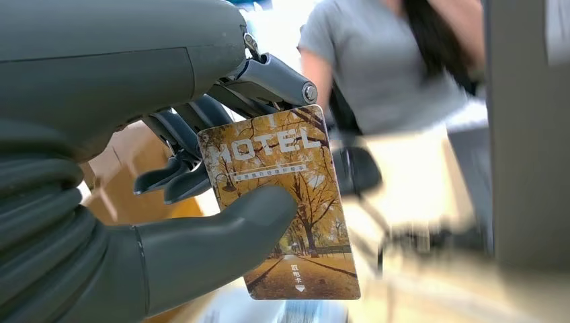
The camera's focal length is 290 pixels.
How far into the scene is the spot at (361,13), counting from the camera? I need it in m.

0.689m

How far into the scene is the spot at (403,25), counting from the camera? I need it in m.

0.684m

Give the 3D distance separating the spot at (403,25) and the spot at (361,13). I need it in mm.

103mm

